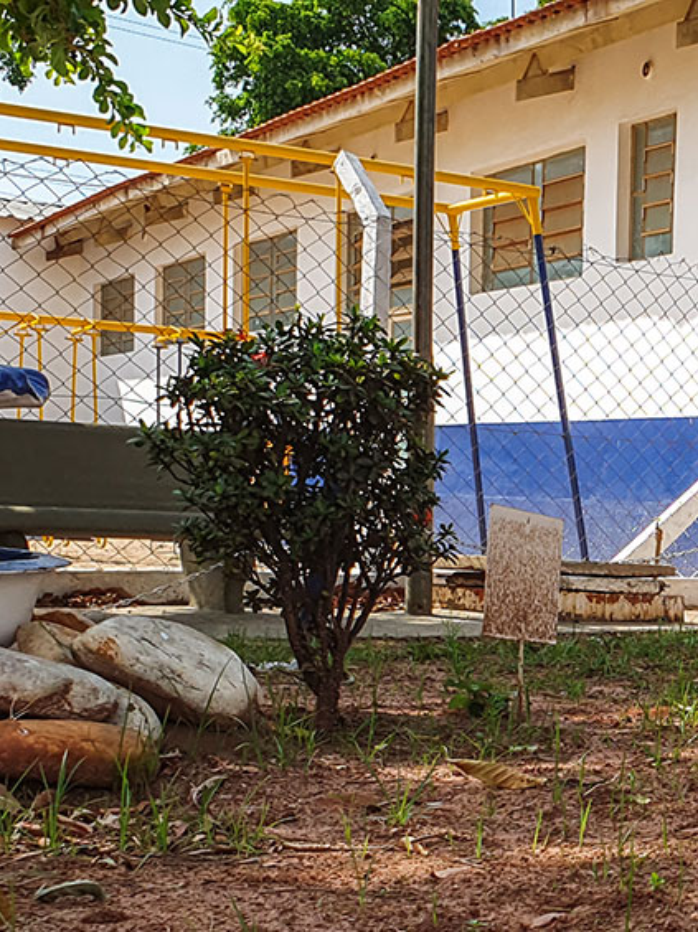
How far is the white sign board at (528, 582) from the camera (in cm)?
390.0
